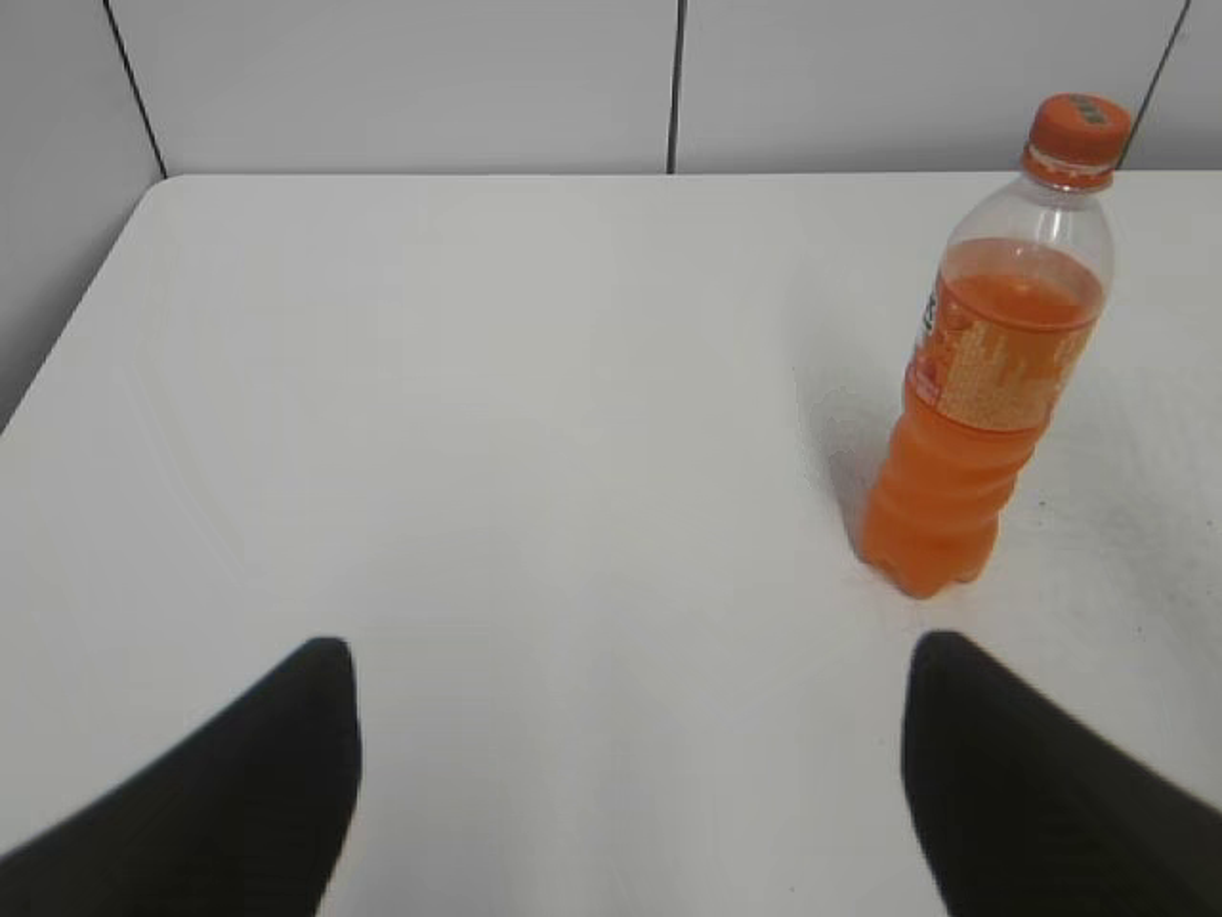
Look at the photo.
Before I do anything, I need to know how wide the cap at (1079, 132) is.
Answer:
0.028 meters.
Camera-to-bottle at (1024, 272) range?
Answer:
0.341 meters.
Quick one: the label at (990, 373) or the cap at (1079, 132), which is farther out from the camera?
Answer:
The label.
